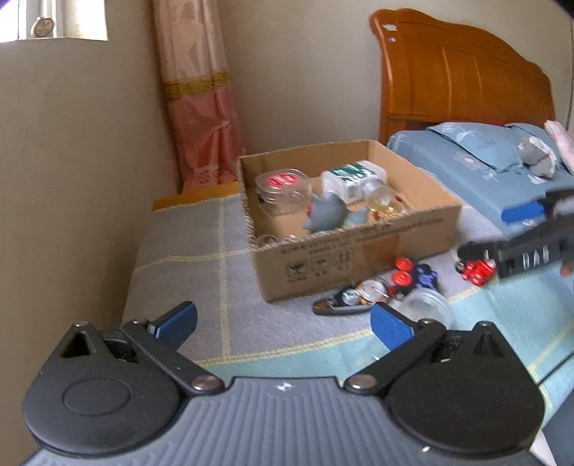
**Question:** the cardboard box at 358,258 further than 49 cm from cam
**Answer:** no

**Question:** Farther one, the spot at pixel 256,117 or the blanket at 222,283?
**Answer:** The spot at pixel 256,117 is further away.

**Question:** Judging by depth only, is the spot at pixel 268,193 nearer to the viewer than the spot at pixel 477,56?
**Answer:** yes

